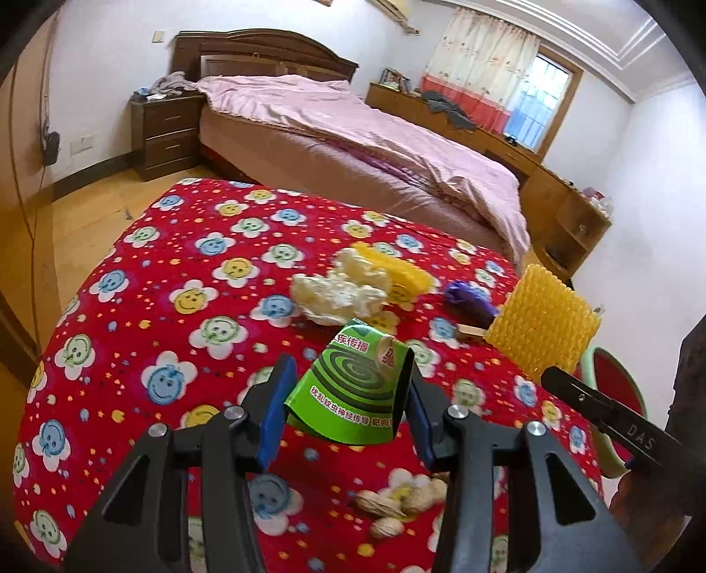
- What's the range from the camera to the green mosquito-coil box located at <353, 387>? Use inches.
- 3.9 inches from the camera.
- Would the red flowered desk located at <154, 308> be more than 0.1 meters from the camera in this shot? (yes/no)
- Yes
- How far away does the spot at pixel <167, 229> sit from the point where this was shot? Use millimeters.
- 239 millimeters, roughly.
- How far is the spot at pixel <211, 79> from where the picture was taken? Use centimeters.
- Somewhere near 120.7 centimeters.
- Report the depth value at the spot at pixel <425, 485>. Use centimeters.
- 13.8 centimeters.
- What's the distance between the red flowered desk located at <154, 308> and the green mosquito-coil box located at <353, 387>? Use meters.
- 0.174 meters
